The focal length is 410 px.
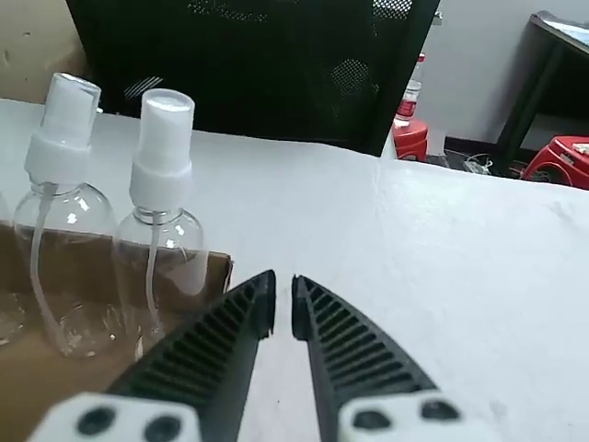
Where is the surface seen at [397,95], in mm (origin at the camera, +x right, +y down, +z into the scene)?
(146, -194, 641)

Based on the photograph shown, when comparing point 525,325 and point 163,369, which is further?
point 525,325

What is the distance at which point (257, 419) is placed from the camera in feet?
0.769

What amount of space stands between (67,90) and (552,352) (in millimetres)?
347

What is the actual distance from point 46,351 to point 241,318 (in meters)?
0.203

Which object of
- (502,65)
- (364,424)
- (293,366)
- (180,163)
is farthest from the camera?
(502,65)

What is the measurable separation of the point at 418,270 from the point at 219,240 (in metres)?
0.170

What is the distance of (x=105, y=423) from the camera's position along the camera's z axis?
7.1 cm

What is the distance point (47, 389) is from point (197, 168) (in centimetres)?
24.0

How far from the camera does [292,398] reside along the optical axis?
249mm

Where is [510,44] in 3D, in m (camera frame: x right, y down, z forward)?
(0.908, -0.771, 1.817)

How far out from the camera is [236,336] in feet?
0.348

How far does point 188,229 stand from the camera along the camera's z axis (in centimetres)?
19.7

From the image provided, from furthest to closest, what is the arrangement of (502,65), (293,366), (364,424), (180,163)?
1. (502,65)
2. (293,366)
3. (180,163)
4. (364,424)

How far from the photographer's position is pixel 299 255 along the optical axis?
0.340 metres

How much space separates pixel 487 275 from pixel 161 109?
12.49 inches

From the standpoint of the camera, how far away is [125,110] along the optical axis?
70.9cm

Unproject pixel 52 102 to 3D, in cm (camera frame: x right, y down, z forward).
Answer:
(-10.1, -4.8, 16.8)

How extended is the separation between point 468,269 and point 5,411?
345 mm

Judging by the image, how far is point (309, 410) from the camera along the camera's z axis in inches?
9.62

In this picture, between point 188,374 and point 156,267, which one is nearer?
point 188,374

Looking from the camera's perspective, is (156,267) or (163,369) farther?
(156,267)

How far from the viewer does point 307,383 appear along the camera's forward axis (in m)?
0.260
